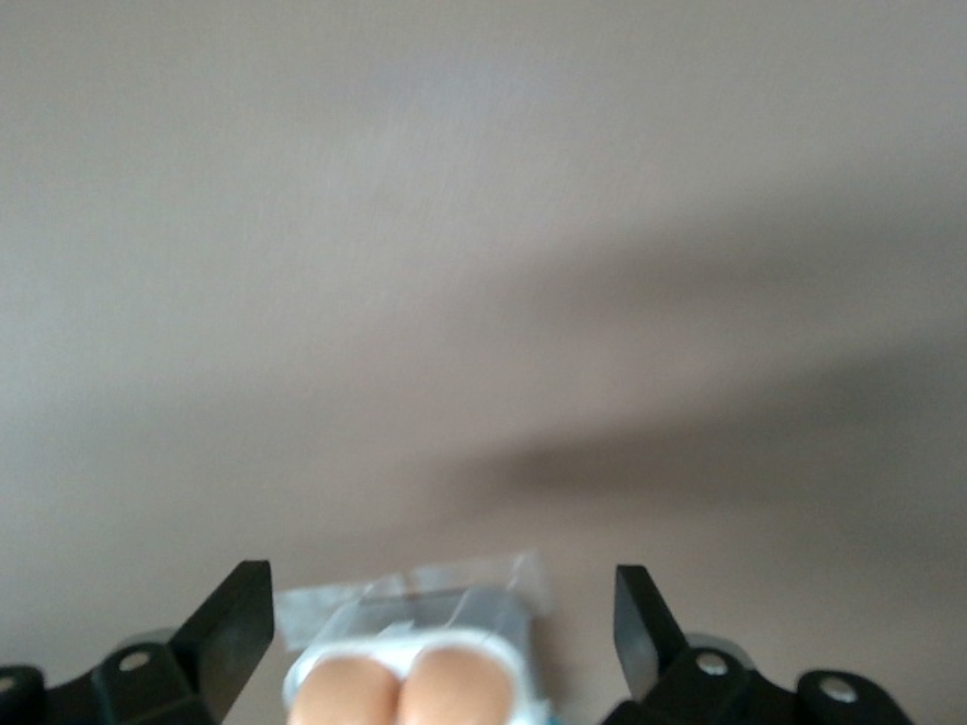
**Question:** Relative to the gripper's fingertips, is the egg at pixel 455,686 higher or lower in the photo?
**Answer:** lower

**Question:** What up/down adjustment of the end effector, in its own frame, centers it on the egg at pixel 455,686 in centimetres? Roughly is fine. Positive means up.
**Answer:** -6

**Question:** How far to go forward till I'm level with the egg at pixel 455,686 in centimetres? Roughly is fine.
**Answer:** 4

